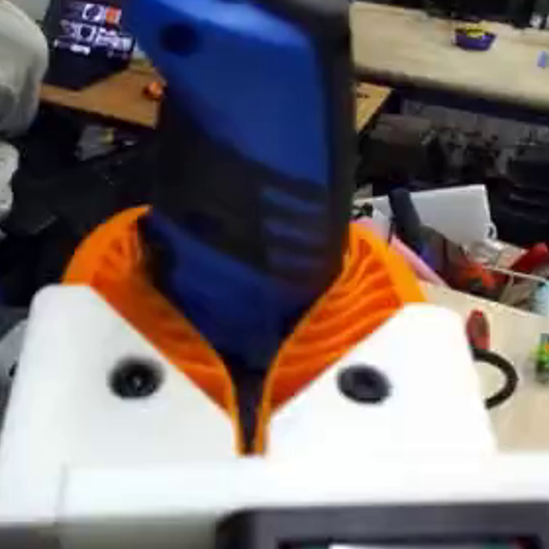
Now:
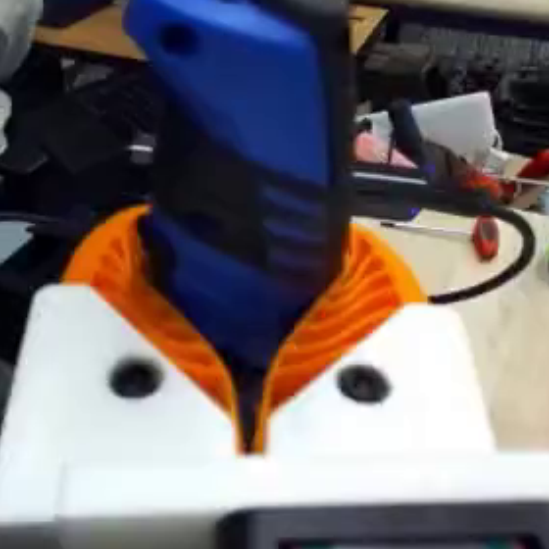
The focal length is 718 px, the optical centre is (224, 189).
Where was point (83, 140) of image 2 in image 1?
[96, 211]
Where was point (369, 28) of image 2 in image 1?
[374, 107]
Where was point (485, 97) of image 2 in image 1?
[481, 189]
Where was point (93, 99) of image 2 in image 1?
[106, 169]
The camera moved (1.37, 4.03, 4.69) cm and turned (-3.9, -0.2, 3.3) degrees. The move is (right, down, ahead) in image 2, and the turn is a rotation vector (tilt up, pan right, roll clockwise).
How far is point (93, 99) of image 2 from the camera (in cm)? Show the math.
In image 1: (106, 169)
Lens distortion: small
Without the rotation = (106, 169) rotated by (3.9, 0.2, -3.3) degrees = (106, 127)
Shift in y = 127 - 99 = 28 px
Pixels from centre = 127 - 189 = -62 px
Depth = (focal length * move down - pixels from centre * move ahead) / shift = (718 * 4.03 - (-62) * 4.69) / 28 = (2893.54 - (-290.78)) / 28 = 3184.32 / 28 = 113.7 cm
